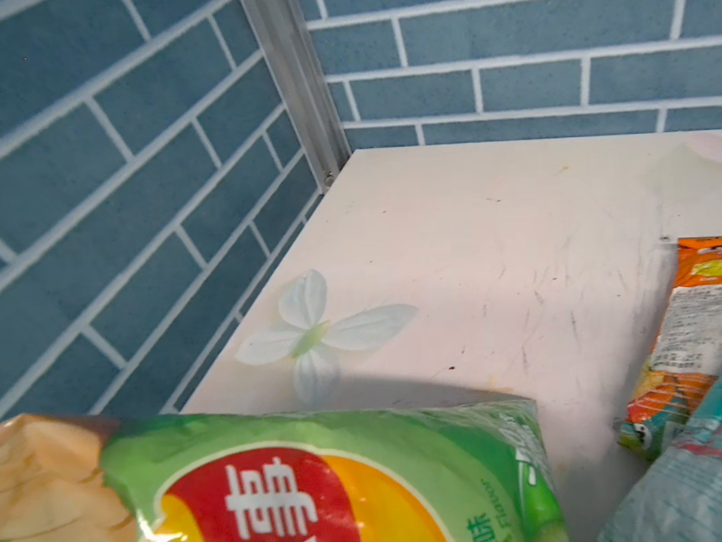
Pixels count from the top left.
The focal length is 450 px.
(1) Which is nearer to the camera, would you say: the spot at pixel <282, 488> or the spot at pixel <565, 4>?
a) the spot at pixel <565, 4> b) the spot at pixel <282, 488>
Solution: b) the spot at pixel <282, 488>
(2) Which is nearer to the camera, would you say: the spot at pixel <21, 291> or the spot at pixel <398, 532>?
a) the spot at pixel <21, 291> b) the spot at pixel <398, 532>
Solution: b) the spot at pixel <398, 532>
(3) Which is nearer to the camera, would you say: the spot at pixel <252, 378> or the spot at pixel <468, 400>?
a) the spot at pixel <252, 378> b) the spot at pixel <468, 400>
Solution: b) the spot at pixel <468, 400>
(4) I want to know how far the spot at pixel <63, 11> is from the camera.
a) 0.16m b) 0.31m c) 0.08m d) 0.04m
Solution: b) 0.31m
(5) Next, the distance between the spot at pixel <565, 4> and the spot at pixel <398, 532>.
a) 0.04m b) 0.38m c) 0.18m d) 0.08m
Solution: b) 0.38m
